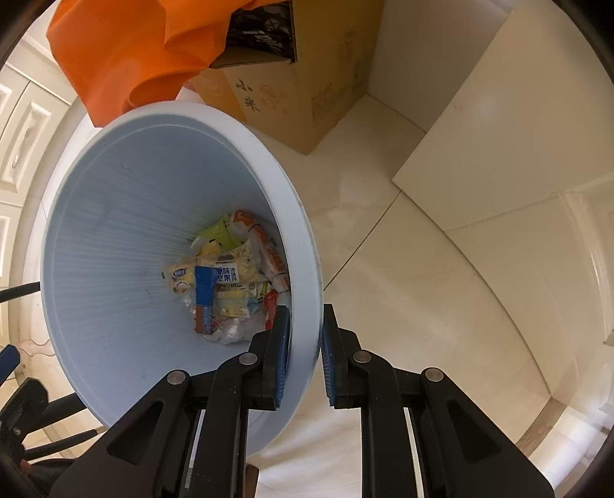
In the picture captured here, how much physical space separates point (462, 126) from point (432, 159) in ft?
0.253

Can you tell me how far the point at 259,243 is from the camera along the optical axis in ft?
1.007

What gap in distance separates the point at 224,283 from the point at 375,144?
1.109 ft

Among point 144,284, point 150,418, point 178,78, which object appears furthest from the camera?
point 144,284

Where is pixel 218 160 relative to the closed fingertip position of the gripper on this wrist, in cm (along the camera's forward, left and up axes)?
(3.8, 6.5, 10.8)

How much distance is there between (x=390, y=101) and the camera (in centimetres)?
36.0

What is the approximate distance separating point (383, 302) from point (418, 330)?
8.5cm

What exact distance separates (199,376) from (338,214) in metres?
0.331

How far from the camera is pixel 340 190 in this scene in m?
0.374

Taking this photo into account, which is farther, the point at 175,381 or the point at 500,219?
the point at 500,219

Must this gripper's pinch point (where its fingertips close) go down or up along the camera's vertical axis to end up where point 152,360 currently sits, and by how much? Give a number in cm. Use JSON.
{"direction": "down", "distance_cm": 8.7}

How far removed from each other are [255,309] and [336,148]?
293 millimetres

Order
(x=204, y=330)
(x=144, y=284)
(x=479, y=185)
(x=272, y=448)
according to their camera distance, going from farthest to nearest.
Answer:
(x=272, y=448) > (x=204, y=330) > (x=144, y=284) > (x=479, y=185)

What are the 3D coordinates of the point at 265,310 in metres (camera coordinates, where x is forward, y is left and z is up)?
(0.313, 0.048, -0.080)

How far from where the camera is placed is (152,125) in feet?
0.406

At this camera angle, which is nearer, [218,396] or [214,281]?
[218,396]

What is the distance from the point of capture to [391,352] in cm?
35.1

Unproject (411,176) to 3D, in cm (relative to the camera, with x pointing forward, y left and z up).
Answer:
(30.4, -15.9, 10.9)

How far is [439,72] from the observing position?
220 mm

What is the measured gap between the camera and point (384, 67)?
28.7 centimetres

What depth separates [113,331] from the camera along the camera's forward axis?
0.624 feet

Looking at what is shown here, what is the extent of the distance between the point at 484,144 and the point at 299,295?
0.213 metres

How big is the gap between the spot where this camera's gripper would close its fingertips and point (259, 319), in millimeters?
201

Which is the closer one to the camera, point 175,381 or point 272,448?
point 175,381

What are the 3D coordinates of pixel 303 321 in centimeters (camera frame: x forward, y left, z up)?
(10.6, -0.1, -3.2)

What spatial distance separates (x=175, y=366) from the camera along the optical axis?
0.226m

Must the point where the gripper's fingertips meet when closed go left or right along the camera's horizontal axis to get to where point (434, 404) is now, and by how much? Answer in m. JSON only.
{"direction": "right", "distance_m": 0.039}
